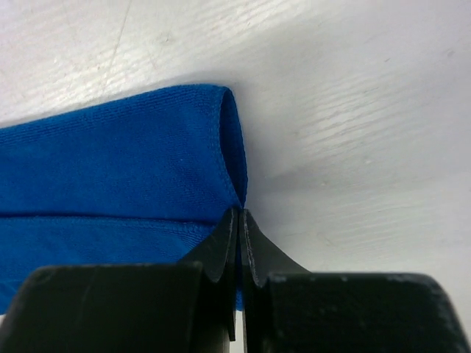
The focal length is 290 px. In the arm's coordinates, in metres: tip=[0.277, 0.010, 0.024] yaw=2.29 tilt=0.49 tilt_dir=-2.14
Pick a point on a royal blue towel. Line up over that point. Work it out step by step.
Royal blue towel: pixel (129, 179)
Where the gripper would land: (242, 203)
Error right in the image ≈ -0.066 m
Error up in the image ≈ 0.010 m
Image right, in the arm's axes = (cos(yaw), sin(yaw)) = (cos(2.29), sin(2.29)) = (-0.659, 0.752)
Image up, in the arm's axes = (-sin(yaw), cos(yaw)) = (-0.752, -0.659)
Move = error right × image right + error up × image up = -0.066 × (-0.659, 0.752) + 0.010 × (-0.752, -0.659) = (0.036, -0.056) m
New position = tip + move = (0.277, 0.010) + (0.036, -0.056) = (0.313, -0.046) m
Distance to move = √(0.036² + (-0.056)²) = 0.067 m
Lined up to begin with (within 0.02 m)? 0.067 ≥ 0.02, so no
